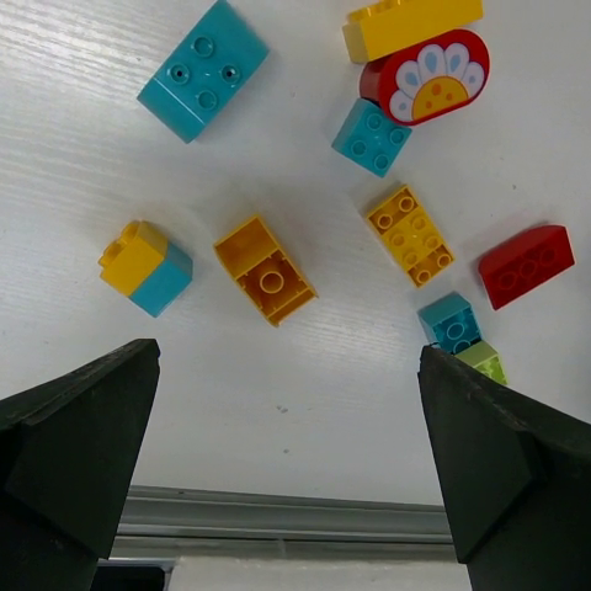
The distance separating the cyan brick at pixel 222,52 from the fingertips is 15 cm.
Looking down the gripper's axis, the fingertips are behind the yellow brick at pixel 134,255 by 10 cm.
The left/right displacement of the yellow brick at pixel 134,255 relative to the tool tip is 9 cm to the left.
